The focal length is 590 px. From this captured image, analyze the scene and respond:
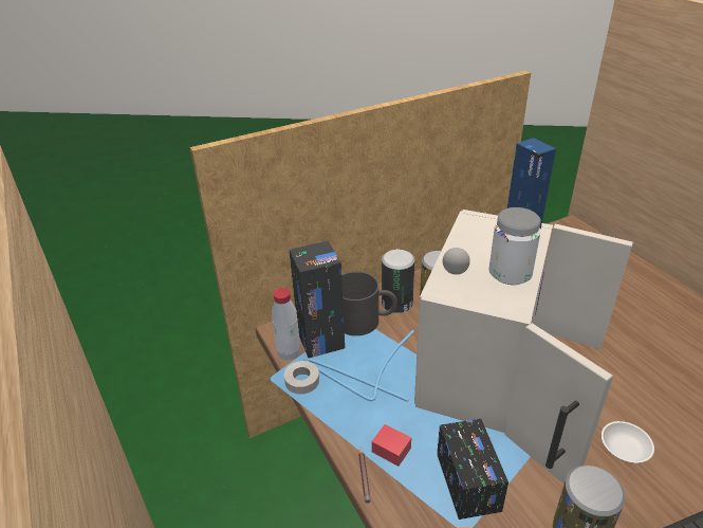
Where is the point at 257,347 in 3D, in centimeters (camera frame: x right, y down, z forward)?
(-25.0, 22.2, 157.6)

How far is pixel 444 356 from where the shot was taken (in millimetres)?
939

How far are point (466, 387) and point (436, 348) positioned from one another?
88 mm

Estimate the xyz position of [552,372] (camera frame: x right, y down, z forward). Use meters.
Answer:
(0.281, 0.152, 0.830)

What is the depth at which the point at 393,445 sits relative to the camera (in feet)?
3.08

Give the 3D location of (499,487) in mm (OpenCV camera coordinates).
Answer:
(207, 312, 835)

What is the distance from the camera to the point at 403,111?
1.40 m

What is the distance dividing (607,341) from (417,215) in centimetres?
61.6

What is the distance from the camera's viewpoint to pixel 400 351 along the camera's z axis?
3.753 feet

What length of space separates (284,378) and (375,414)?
17.7 cm

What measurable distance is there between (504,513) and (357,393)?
0.31 metres

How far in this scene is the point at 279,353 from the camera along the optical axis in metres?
1.13

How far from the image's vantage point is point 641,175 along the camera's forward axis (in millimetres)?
1295

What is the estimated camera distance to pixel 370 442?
0.98m

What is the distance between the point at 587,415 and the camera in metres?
0.81

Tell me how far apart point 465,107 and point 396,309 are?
585mm

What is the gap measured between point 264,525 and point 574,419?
0.99 meters

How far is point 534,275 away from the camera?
930 millimetres
